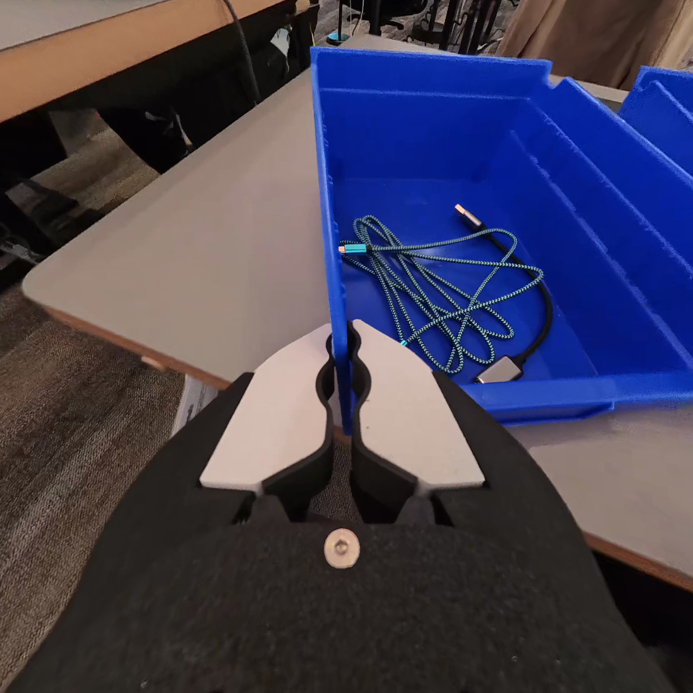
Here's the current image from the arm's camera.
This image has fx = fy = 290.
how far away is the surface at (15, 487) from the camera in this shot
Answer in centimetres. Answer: 77.8
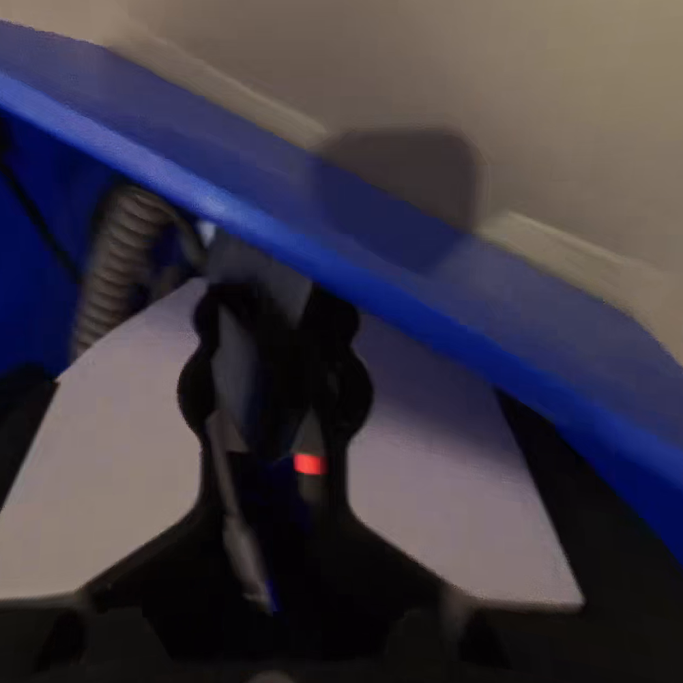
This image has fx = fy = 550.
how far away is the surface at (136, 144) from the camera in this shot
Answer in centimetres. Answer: 6.9
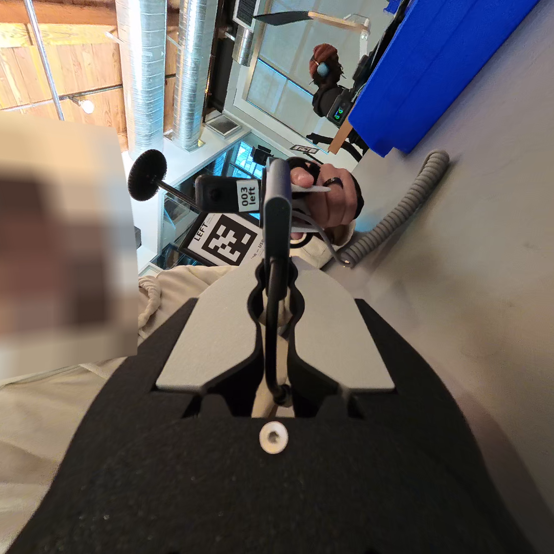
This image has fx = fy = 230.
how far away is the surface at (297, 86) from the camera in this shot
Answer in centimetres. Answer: 439.2
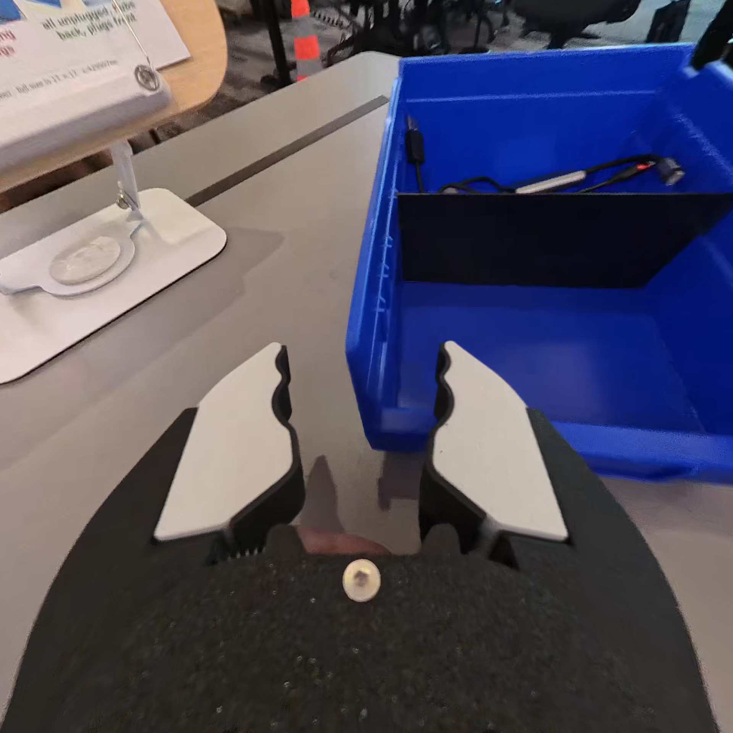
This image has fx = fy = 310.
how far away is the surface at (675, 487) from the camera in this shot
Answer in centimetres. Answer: 17.0
